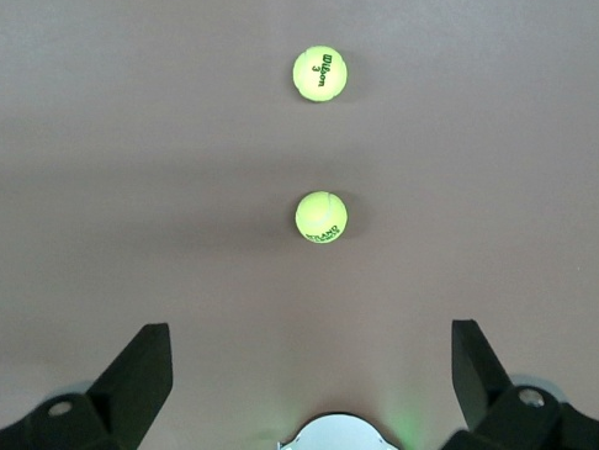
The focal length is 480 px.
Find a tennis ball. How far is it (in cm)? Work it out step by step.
Location: (322, 216)
Edge pixels: (321, 191), (321, 242)
Apparent span = 242 - 191 = 51 px
Actual span: about 6.5 cm
Depth = focal length * actual span / apparent span = 480 * 6.5 / 51 = 61.2 cm
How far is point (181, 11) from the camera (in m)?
0.624
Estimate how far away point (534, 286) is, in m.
0.678
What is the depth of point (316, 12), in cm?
62.1
